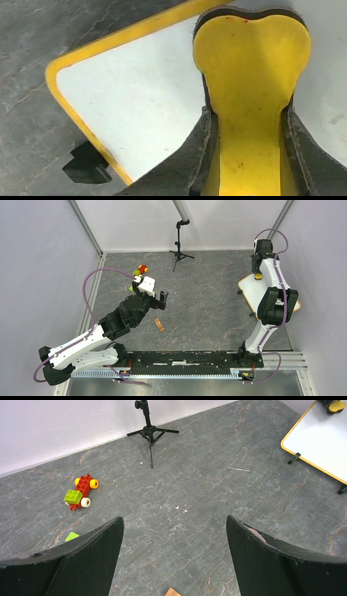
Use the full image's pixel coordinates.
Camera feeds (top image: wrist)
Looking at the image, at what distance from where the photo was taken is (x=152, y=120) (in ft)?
0.717

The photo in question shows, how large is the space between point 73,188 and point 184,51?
15.3 cm

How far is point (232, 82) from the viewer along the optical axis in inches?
5.35

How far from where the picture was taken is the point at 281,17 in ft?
0.413

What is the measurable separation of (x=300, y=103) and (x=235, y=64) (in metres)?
0.048

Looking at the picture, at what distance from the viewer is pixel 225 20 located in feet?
0.422

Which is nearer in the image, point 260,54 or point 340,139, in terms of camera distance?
point 260,54

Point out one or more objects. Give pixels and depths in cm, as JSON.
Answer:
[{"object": "yellow eraser", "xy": [252, 55], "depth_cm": 13.1}]

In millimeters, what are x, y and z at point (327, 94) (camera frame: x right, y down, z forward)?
(59, -1, 159)

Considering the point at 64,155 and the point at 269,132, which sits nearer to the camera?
the point at 269,132

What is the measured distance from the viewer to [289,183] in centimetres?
11.3

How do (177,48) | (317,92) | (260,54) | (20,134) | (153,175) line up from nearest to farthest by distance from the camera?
1. (153,175)
2. (260,54)
3. (317,92)
4. (177,48)
5. (20,134)

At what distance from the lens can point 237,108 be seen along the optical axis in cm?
14.0

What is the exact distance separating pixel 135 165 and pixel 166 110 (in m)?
0.058

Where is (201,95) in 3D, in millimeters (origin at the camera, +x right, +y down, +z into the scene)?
(13, -1, 190)

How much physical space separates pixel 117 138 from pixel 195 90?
0.073 m

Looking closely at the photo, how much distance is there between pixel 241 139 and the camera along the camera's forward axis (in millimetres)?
146

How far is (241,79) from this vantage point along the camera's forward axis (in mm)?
135
